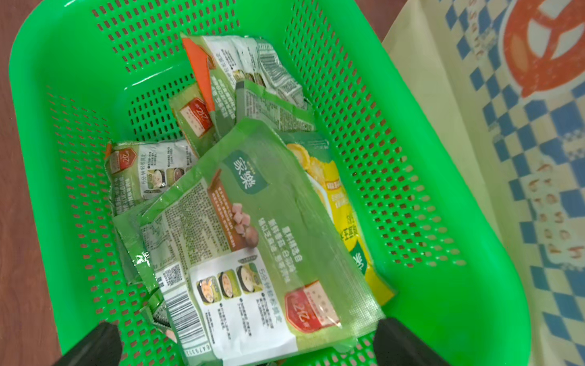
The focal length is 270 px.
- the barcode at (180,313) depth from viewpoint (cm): 18.8
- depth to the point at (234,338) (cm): 17.8
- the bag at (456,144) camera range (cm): 21.6
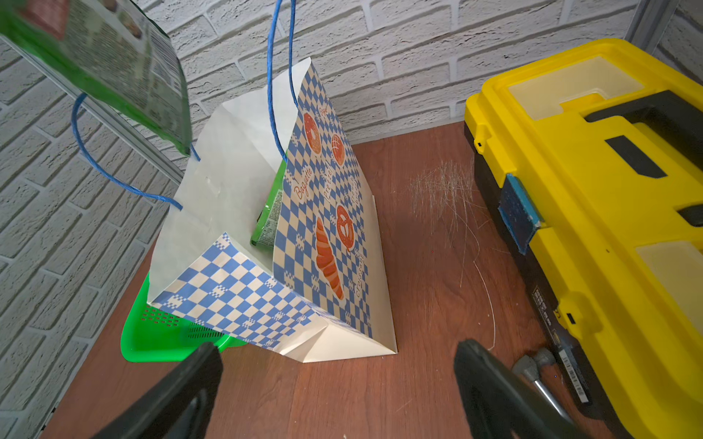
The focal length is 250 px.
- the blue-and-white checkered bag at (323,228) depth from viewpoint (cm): 23.5
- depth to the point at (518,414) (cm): 6.9
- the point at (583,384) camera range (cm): 22.6
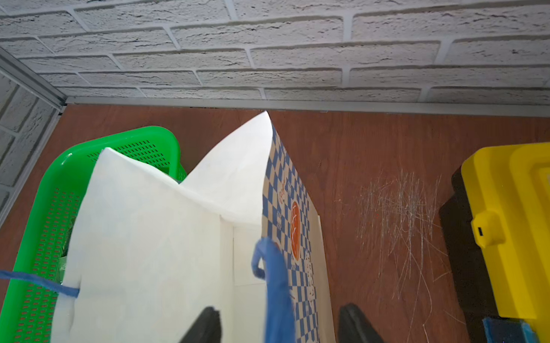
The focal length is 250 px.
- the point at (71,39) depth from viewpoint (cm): 53.1
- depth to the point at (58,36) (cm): 52.7
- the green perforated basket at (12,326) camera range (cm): 36.5
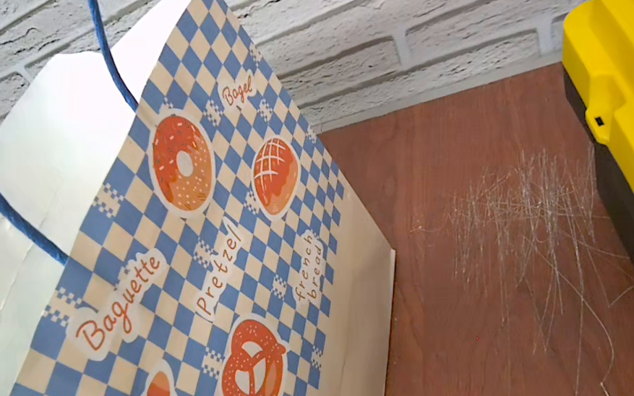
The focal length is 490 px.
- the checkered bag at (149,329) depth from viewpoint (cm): 20.1
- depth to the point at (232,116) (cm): 27.9
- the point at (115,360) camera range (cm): 18.4
